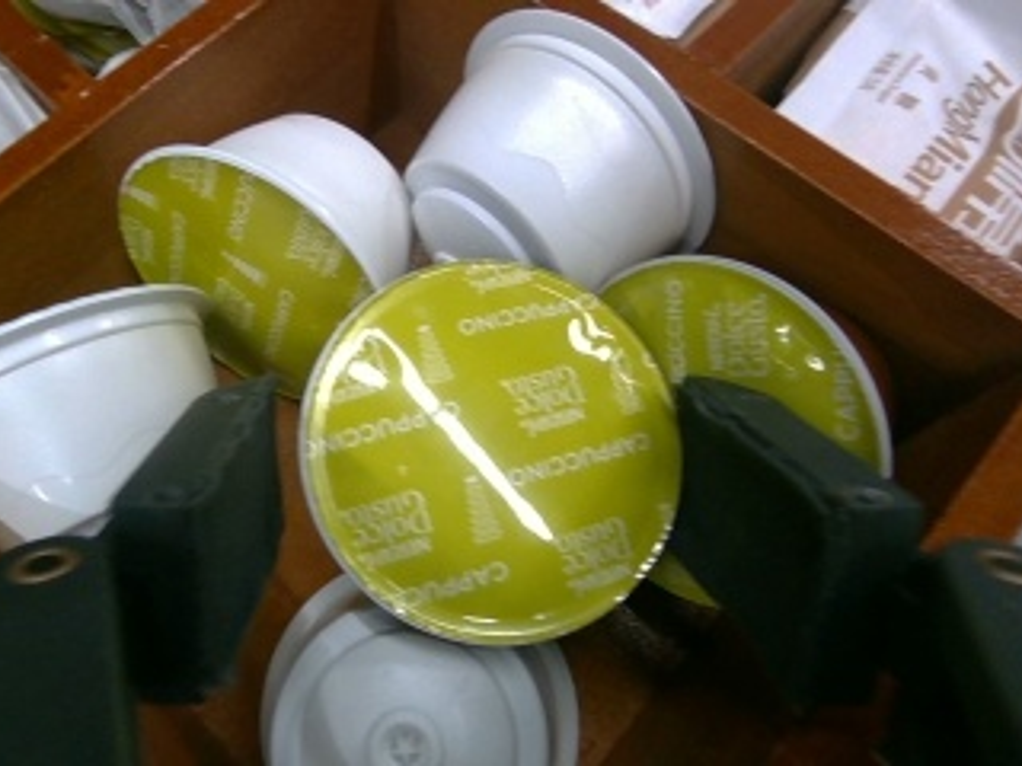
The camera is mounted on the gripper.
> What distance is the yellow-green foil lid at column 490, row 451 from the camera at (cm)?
I'd estimate 8.8 centimeters.
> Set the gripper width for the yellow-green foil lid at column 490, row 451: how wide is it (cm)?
4.6 centimeters wide.
